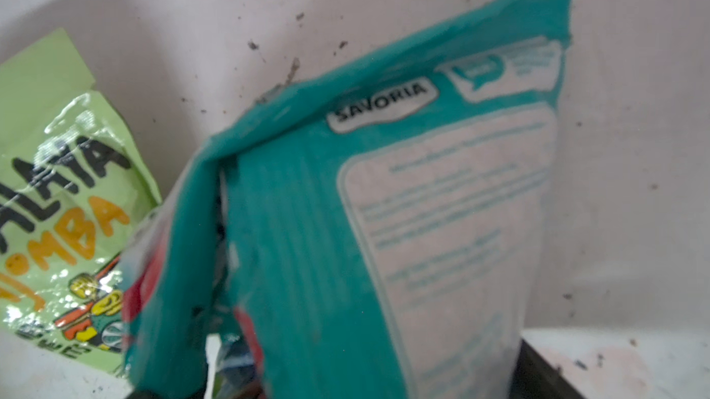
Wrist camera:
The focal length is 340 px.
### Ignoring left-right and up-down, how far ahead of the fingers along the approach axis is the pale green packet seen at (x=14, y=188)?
About 1.9 centimeters

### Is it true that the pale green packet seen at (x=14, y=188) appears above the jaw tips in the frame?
Yes

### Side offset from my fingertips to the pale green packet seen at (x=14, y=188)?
Left: 9.0 centimeters

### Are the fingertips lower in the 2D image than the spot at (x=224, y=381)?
No

